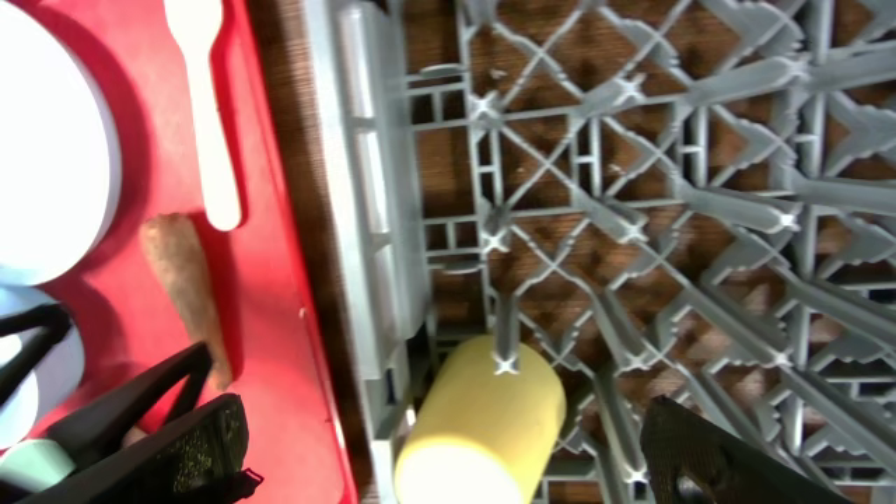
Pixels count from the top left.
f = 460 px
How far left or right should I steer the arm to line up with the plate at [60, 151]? 0.256 metres left or so.
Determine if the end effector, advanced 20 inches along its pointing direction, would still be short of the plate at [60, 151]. No.
